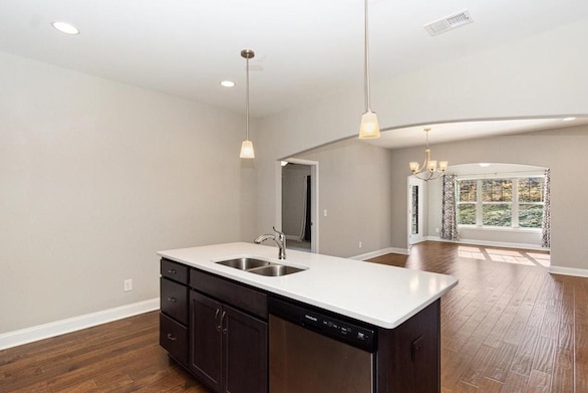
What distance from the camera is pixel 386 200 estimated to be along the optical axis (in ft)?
25.6

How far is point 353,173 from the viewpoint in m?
6.62

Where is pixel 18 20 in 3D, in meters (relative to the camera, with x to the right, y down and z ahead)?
(-2.01, -1.28, 2.23)

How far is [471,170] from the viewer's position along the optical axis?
30.9 ft

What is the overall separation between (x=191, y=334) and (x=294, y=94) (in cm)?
280

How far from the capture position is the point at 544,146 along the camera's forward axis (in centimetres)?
589

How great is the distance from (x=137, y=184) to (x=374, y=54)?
2871 mm

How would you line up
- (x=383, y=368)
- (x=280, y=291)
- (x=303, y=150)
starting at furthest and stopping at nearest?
1. (x=303, y=150)
2. (x=280, y=291)
3. (x=383, y=368)

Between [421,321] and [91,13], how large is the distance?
2833 mm

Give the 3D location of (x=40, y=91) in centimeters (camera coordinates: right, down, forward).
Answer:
(-241, -99, 292)

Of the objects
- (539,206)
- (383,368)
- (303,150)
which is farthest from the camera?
(539,206)

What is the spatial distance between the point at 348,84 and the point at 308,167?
4410mm

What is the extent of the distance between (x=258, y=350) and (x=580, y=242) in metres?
6.45

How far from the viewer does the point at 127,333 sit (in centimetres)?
308

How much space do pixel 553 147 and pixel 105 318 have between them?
7560 millimetres

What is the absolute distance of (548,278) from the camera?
532 cm

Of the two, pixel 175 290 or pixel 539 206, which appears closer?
pixel 175 290

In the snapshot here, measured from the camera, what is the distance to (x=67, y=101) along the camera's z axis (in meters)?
3.08

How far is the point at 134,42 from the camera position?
8.34 feet

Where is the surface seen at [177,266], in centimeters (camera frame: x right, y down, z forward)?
(-91, 55, 241)

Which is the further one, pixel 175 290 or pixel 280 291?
pixel 175 290

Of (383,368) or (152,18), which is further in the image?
(152,18)

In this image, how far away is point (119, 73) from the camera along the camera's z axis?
10.5 feet
